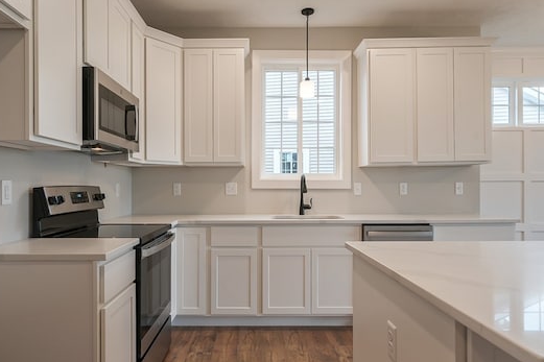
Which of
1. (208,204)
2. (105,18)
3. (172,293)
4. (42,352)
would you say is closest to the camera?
(42,352)

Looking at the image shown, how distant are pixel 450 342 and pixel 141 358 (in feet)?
5.44

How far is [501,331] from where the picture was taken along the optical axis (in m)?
0.59

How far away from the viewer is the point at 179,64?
10.2ft

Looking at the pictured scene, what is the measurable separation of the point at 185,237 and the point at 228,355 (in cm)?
96

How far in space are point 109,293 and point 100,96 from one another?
42.6 inches

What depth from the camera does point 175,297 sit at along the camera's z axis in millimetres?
2811

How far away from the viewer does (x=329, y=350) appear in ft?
8.42

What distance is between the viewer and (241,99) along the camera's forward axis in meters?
3.16

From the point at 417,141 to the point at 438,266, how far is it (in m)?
2.40

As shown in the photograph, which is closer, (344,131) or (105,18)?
(105,18)

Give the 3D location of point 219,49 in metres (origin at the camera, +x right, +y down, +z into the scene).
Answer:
(-0.47, -1.18, 3.14)

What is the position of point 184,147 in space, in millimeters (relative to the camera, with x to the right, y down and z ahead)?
(-805, -304, 3156)

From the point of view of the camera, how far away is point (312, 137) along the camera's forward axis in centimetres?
359

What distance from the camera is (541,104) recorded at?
13.5 feet

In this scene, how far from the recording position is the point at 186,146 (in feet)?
10.3

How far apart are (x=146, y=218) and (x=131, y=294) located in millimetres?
1303

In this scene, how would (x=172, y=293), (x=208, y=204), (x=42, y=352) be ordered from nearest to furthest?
(x=42, y=352) → (x=172, y=293) → (x=208, y=204)

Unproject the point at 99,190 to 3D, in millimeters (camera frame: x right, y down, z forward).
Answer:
(-1285, 71, 2532)

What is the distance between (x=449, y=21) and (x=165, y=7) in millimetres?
2657

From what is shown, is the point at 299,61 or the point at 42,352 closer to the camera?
the point at 42,352

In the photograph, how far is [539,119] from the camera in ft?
13.4

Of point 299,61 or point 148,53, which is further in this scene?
point 299,61
